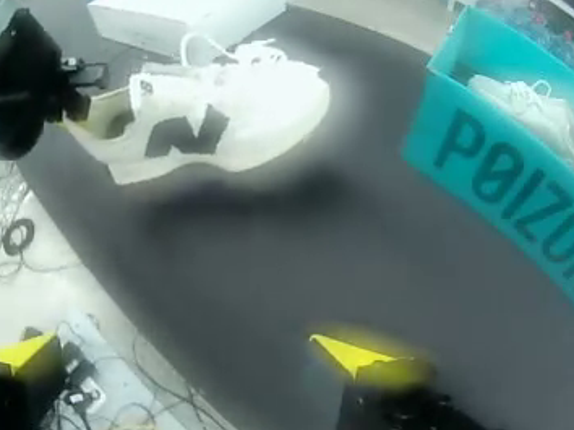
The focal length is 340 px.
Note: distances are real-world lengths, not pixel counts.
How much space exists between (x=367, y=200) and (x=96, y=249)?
36.6cm

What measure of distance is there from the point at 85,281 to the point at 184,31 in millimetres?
1047

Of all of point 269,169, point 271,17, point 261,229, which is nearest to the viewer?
point 261,229

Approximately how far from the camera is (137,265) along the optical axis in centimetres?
39.4

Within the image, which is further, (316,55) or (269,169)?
(316,55)

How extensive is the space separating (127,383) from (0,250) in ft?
3.25

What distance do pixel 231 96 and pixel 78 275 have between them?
119.3cm

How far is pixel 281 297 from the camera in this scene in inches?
14.90

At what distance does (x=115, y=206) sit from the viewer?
436 millimetres

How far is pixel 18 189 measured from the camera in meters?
1.38

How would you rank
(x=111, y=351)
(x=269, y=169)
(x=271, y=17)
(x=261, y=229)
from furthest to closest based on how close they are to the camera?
(x=111, y=351)
(x=271, y=17)
(x=269, y=169)
(x=261, y=229)

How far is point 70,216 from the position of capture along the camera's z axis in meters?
0.43

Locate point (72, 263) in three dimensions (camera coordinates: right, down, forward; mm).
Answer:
(-861, 204, 1183)

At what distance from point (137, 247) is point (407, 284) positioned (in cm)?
34.1

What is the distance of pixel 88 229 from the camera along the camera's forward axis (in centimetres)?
41.7

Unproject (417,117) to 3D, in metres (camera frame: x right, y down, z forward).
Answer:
(0.175, -0.121, 0.409)

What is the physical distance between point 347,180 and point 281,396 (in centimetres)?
28.0

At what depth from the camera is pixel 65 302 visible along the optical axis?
1094 millimetres

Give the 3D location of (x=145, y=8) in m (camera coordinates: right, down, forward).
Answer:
(-0.254, -0.417, 0.551)

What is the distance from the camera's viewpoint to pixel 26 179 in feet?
1.53

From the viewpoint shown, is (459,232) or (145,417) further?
(145,417)

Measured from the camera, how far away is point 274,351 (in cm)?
34.9
